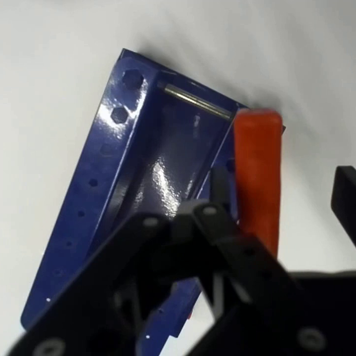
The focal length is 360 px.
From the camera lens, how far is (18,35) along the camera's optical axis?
339 mm

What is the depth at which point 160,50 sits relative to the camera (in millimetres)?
318

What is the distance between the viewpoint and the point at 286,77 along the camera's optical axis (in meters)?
0.304

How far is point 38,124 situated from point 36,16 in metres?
0.092

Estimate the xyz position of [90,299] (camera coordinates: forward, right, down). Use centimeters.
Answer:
(8.8, -2.0, 2.8)

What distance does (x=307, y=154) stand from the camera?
308 millimetres

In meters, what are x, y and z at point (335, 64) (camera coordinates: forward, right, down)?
(0.294, 0.134, -0.097)

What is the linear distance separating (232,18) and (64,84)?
0.159 meters

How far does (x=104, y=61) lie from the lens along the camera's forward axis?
329 millimetres

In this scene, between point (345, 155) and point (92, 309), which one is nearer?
point (92, 309)

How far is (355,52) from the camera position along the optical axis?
11.38 inches

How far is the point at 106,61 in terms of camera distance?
32.9 cm

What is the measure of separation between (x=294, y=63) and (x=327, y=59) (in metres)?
0.028

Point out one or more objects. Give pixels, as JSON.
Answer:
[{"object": "slim orange-handled wrench", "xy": [258, 166]}]

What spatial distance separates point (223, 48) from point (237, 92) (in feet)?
0.128

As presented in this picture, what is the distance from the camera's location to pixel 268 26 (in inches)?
11.80

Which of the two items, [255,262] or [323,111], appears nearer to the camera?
[255,262]
